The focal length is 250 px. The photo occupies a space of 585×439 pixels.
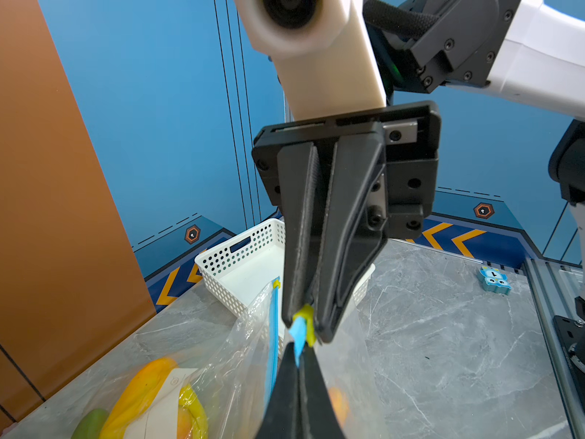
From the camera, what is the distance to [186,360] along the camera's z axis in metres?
0.465

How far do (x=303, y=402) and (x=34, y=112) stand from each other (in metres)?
0.501

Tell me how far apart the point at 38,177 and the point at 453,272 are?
840mm

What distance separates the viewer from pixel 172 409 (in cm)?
28.5

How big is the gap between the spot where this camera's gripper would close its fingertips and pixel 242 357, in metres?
0.423

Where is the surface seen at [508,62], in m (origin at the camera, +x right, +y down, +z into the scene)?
(0.166, -0.113, 0.180)

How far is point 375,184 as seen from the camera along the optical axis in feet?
0.408

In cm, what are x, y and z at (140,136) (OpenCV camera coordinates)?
(-29.2, -15.1, 48.5)

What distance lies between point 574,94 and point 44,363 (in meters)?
0.763

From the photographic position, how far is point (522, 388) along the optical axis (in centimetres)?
38.5

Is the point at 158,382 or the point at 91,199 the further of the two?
the point at 91,199

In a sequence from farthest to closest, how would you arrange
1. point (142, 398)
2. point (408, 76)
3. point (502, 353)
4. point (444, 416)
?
1. point (502, 353)
2. point (444, 416)
3. point (142, 398)
4. point (408, 76)

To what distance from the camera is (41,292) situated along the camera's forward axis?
0.406 metres

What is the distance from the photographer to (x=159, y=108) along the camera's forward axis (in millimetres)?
501

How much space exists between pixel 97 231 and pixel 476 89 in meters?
0.575

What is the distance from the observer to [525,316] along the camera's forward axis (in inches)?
19.47

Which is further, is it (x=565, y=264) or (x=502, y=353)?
(x=565, y=264)

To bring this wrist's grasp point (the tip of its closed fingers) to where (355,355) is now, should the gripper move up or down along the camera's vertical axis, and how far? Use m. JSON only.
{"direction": "down", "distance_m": 0.183}

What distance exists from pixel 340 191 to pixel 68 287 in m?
0.531

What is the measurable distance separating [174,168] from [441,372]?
0.639m

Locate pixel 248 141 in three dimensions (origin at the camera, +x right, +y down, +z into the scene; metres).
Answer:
(-0.130, -0.218, 0.730)

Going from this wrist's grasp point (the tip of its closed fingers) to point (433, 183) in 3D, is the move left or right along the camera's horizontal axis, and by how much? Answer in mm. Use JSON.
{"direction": "right", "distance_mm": 77}

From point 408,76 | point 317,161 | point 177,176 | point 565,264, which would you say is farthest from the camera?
point 565,264

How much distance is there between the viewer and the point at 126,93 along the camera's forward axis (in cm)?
44.8

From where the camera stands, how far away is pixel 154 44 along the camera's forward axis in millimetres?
470

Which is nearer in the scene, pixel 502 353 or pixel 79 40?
pixel 79 40

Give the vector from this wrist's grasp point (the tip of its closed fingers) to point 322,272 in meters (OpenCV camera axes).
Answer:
(0.008, -0.029, 0.002)
